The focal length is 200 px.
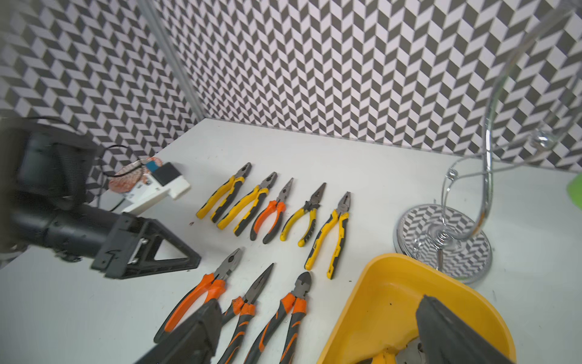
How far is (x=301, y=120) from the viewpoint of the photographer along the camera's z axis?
0.632 m

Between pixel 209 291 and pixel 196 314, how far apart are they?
0.285 meters

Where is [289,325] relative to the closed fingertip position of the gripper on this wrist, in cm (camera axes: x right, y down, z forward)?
(-2.2, 12.7, 19.0)

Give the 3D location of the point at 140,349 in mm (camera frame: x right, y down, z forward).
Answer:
(-241, 217, 295)

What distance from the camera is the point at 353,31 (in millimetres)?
436

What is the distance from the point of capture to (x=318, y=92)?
0.554 meters

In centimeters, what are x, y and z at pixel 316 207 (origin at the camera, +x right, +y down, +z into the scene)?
(2.5, 3.5, 43.0)

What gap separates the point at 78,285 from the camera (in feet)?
1.222

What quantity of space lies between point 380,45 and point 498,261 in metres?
0.432

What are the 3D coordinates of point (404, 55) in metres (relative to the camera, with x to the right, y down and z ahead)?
(0.207, -0.262, 0.425)

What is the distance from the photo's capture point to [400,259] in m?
0.272

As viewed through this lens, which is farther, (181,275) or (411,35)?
(411,35)

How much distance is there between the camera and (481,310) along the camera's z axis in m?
0.228

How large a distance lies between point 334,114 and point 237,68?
0.327 meters

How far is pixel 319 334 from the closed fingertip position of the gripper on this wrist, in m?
0.233

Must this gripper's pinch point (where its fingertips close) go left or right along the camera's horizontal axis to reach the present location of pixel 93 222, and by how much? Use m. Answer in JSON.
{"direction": "left", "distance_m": 0.238}

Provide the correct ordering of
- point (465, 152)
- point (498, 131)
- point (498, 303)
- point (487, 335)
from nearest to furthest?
1. point (487, 335)
2. point (498, 303)
3. point (498, 131)
4. point (465, 152)

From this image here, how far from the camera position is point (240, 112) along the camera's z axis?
2.382ft

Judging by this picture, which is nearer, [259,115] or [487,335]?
[487,335]

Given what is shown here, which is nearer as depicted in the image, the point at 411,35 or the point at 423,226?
the point at 423,226

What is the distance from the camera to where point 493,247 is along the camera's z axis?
1.110 ft

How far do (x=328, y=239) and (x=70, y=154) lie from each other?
0.361 meters

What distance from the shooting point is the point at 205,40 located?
604 mm

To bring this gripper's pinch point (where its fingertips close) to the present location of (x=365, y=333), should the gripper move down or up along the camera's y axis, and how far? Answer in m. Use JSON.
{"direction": "down", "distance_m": 0.131}

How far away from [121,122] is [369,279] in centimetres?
80.5

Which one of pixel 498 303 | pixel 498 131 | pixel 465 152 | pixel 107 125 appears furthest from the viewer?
pixel 107 125

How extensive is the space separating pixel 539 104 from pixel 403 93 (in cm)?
23.8
